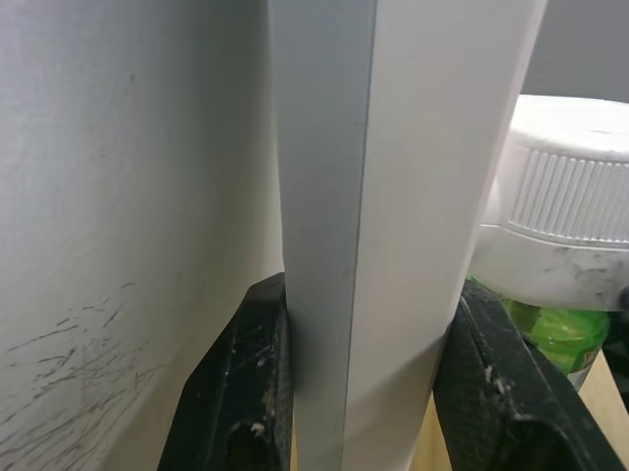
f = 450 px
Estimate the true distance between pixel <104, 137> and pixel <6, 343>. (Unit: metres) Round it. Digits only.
0.03
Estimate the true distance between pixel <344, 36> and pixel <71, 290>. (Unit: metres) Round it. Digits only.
0.06
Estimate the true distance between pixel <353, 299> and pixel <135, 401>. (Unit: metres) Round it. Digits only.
0.06
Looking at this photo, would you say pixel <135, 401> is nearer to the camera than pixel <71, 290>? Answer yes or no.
no
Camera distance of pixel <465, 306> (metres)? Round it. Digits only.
0.07
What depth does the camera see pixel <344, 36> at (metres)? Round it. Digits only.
0.05
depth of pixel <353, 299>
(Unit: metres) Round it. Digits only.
0.07
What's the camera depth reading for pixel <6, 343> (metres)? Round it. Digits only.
0.06
